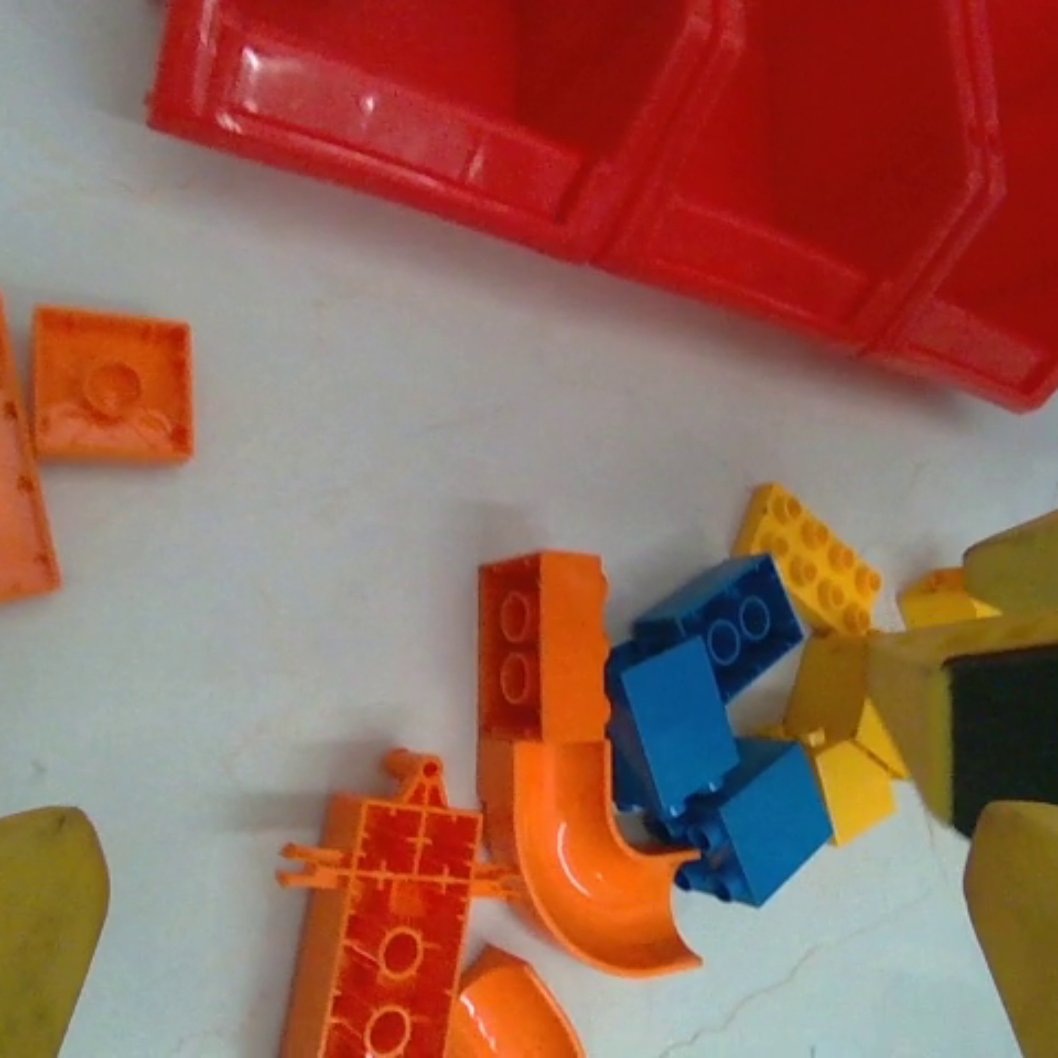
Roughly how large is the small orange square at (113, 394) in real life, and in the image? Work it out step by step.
True size ≈ 3.1 cm
Endpoints: (113, 314), (113, 457)
Apparent size = 457 − 314 = 143 px
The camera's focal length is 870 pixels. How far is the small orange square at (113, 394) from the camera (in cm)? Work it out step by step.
Distance = focal length × true size / apparent size = 870 × 3.1 / 143 = 18.9 cm
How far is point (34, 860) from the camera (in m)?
0.08
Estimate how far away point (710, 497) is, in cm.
29.8
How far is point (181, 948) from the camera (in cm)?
18.7
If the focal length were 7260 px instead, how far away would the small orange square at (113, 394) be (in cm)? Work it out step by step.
Distance = focal length × true size / apparent size = 7260 × 3.1 / 143 = 157.4 cm
